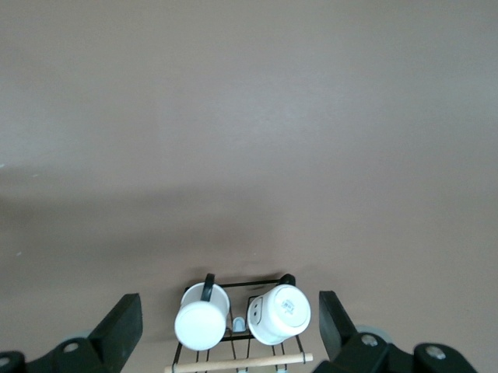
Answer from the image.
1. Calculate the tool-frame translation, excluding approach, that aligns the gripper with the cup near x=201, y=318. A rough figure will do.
0.07 metres to the left and 0.21 metres down
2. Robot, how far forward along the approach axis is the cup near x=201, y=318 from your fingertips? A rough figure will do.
0.33 metres
